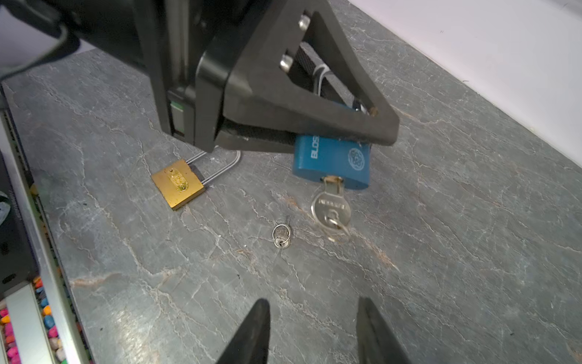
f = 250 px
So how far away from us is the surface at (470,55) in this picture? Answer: 19 inches.
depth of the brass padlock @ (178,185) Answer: 13 inches.
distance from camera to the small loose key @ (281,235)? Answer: 13 inches.
